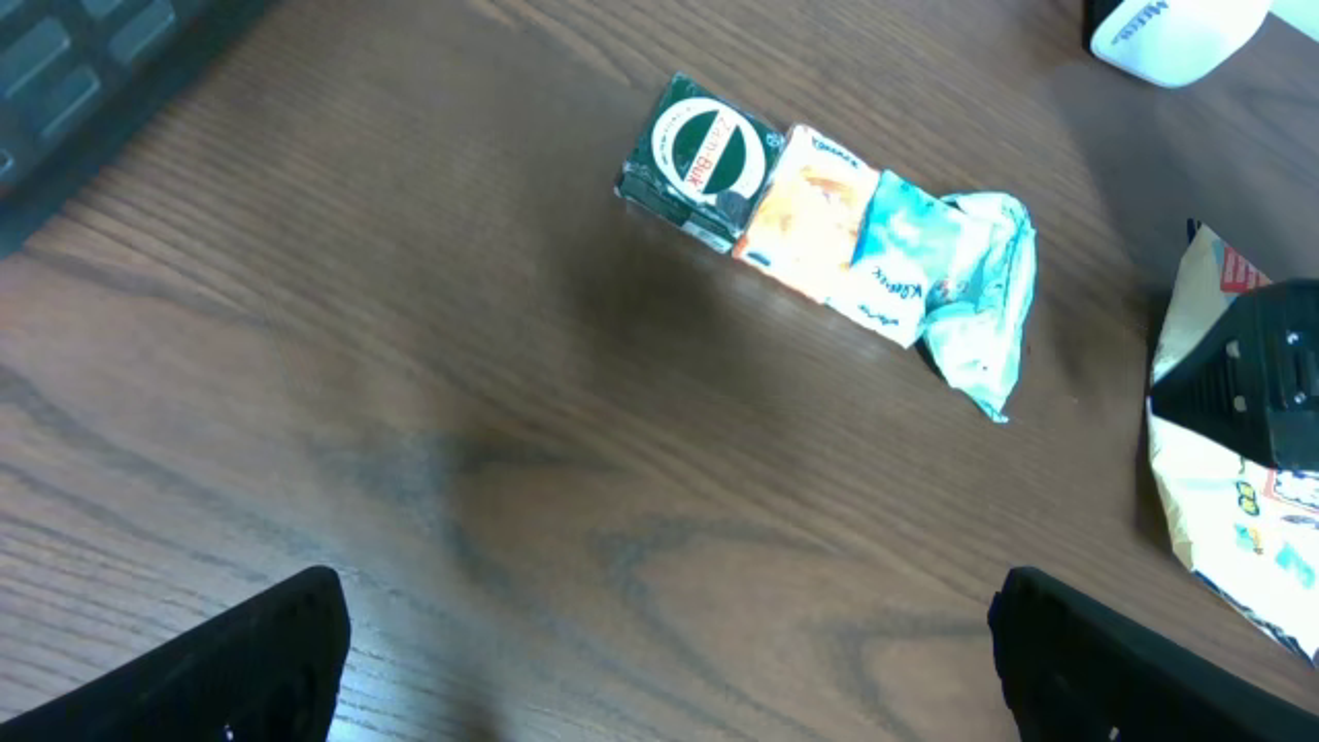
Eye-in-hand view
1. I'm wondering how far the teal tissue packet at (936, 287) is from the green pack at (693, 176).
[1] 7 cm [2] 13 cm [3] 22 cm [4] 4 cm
[2]
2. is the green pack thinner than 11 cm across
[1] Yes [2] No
[1]
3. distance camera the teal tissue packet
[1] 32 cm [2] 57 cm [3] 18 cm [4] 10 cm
[1]
